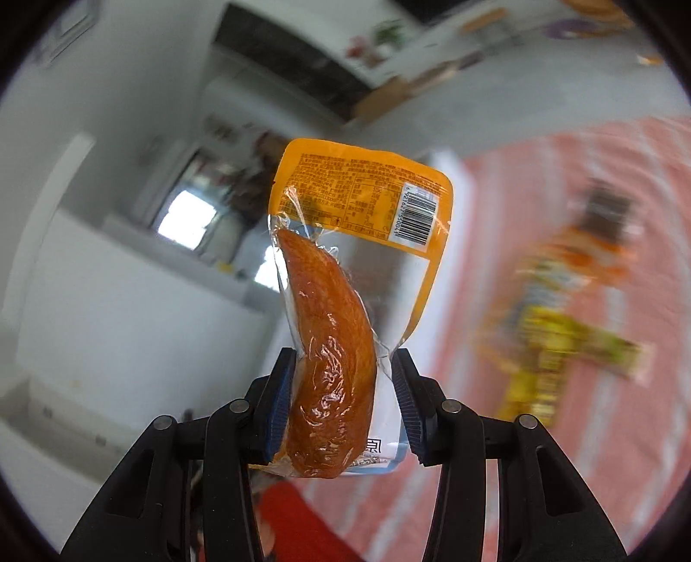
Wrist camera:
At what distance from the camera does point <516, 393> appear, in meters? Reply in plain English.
It's roughly 0.20 metres from the lens.
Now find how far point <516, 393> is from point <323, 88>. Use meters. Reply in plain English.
approx 3.28 metres
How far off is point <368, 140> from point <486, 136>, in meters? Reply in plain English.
About 1.43 metres, straight-line.
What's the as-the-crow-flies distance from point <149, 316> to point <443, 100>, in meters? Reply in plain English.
I'd say 3.05 metres.
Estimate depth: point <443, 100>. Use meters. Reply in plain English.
It's roughly 1.61 metres from the lens.
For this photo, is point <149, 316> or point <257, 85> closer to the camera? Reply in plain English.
Should be point <149, 316>.
